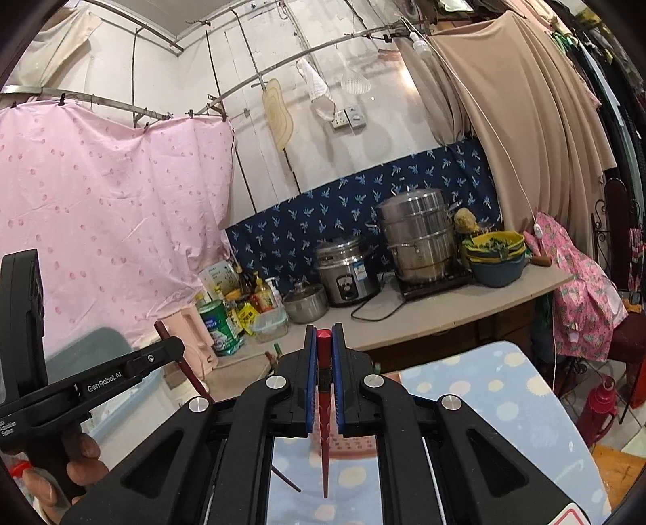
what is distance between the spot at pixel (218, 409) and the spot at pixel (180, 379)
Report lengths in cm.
74.5 cm
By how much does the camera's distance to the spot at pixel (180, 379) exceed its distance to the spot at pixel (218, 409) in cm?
55.5 cm
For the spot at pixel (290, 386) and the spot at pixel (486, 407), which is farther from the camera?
The spot at pixel (486, 407)
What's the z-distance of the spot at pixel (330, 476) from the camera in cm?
33.8 cm
